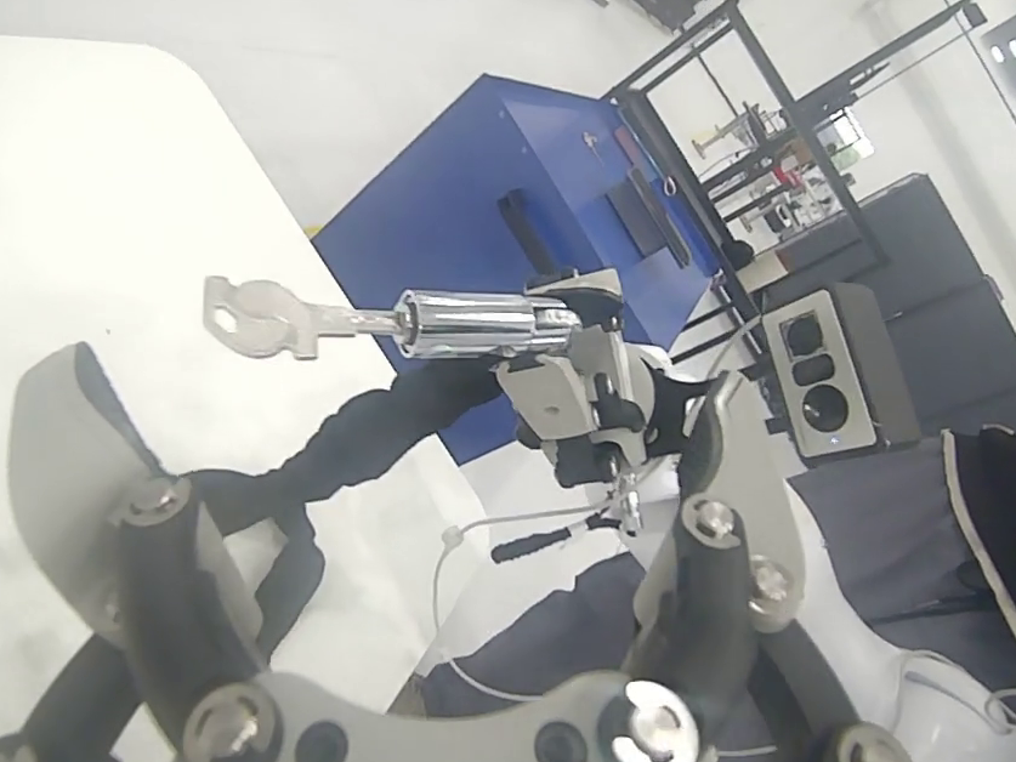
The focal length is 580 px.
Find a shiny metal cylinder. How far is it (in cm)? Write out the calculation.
Location: (444, 327)
Edges: (487, 294), (487, 353)
Size in pixels = 353 − 294 = 59 px
Physical size ≈ 1.6 cm
Distance = focal length × physical size / size in pixels = 580 × 1.6 / 59 = 15.7 cm
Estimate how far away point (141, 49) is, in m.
0.542
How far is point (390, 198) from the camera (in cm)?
76.6
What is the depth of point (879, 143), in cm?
517.7
